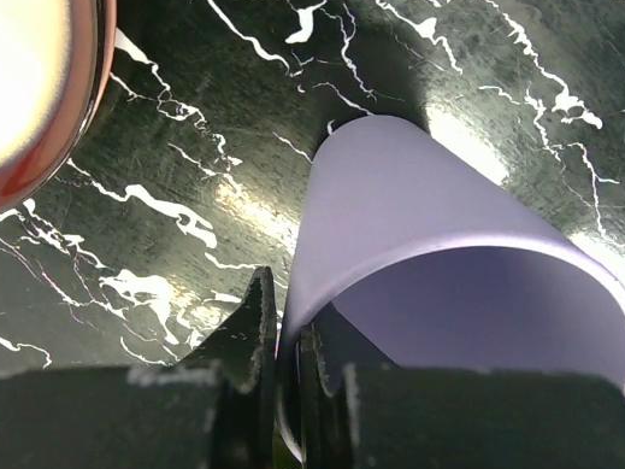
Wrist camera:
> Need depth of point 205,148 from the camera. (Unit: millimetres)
217
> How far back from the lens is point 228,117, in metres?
0.209
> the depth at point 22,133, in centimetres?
19.3
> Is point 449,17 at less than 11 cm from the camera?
no
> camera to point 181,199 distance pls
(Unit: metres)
0.230
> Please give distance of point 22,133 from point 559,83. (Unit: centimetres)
23.0
